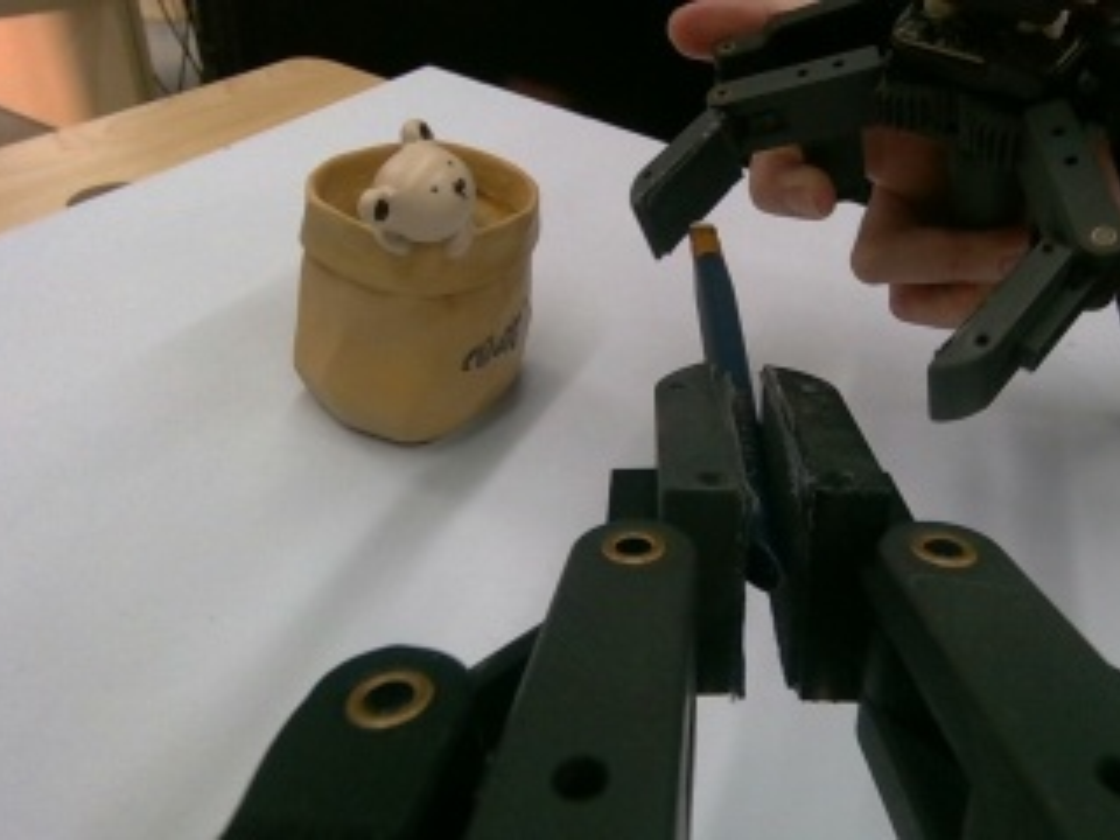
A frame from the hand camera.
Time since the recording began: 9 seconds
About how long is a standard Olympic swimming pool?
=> An Olympic swimming pool is 50 metres long.
How wide must the gripper open to fit around the bear pot @ (414, 292), in centimetres? Just the number.
=> 7.3
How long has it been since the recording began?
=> 9 seconds
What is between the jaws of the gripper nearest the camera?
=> A thin blue object with an orange-brown tip
What is the depth value of the bear pot @ (414, 292), in centimetres? Just the number.
=> 22.7
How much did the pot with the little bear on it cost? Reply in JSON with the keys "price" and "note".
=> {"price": null, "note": "The photo doesn't show what it cost, so I can't tell."}
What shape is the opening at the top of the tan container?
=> Round
